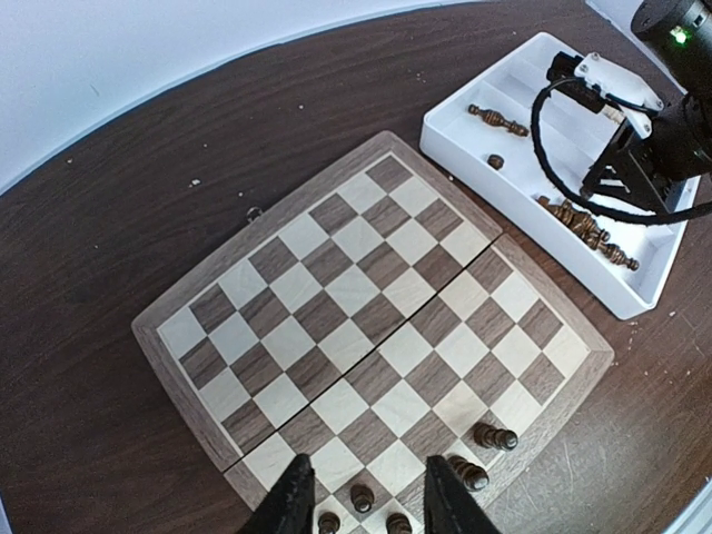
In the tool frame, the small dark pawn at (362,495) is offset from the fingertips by 0.2 in left, 5.3 in down and 3.1 in forward.
